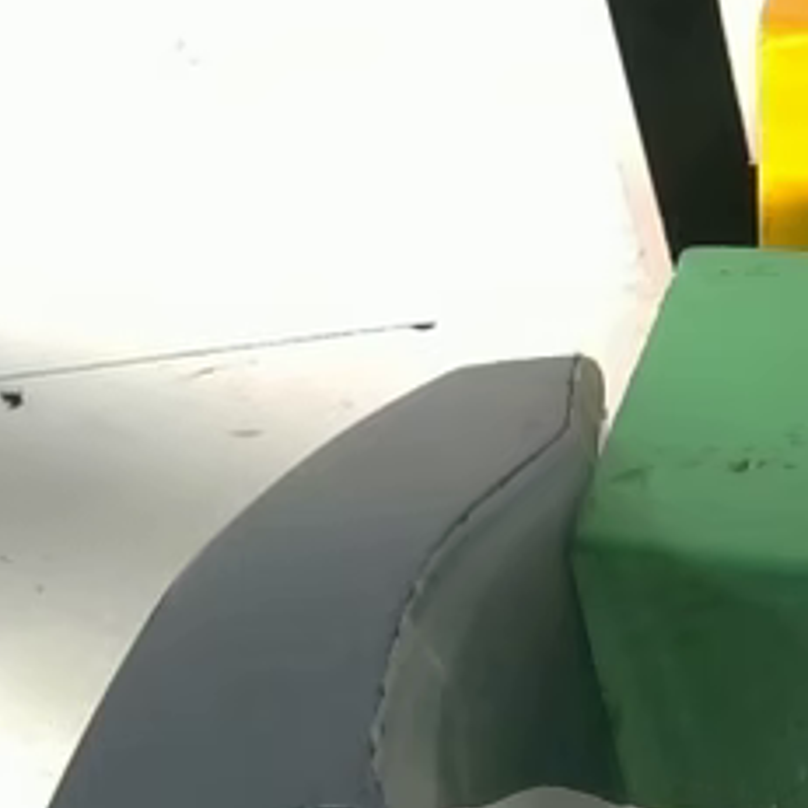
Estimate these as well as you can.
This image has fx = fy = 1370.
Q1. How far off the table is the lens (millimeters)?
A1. The lens's height over the table is 222mm.

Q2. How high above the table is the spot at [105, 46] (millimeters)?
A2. Relative to the table, the height of the spot at [105, 46] is 0mm.

